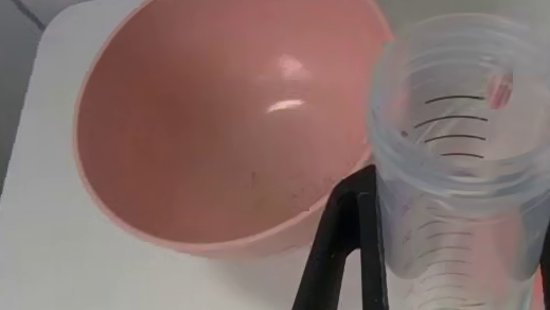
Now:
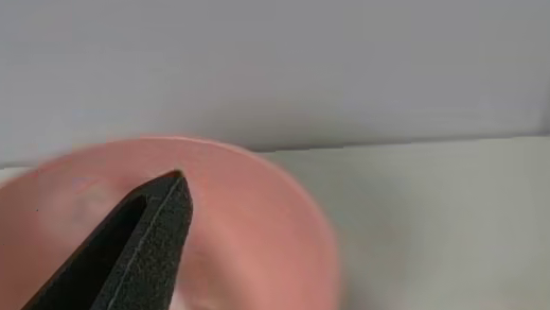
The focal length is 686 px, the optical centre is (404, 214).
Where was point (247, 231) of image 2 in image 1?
[339, 39]
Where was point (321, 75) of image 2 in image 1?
out of view
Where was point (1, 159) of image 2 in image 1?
out of view
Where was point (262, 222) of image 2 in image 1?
[348, 30]
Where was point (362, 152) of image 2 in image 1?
out of view
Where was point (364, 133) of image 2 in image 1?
out of view
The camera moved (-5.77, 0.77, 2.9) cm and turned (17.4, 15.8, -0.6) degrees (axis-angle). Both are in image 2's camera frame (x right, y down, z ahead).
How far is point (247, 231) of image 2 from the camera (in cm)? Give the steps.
Same point in image 1: (339, 39)
Lens distortion: small
Corrected for the turn = (339, 39) rotated by (-17.4, -15.8, 0.6) degrees = (143, 246)
Disparity in x = 143 - 247 = -104 px
Pixels from centre = 143 - 404 = -261 px
Depth = (focal length * move right - pixels from centre * move ahead) / disparity = (686 * (-5.77) - (-261) * 2.9) / (-104) = (-3958.22 - (-756.9)) / (-104) = -3201.32 / (-104) = 30.8 cm
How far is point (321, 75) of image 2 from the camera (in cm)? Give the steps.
Same point in image 1: out of view, so can't triangulate
Depth: about 35.7 cm
